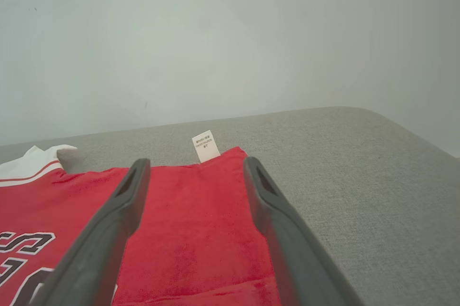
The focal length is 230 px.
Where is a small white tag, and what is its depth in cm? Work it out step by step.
Location: (205, 147)
Opposite edges: (200, 134), (210, 158)
Apparent size = √((210 - 200)² + (158 - 134)²) = 26 px
Physical size ≈ 3.1 cm
Distance = focal length · physical size / apparent size = 230 · 3.1 / 26 = 27.4 cm
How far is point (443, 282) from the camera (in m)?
0.161
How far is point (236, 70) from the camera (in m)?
0.558
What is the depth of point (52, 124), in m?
0.612
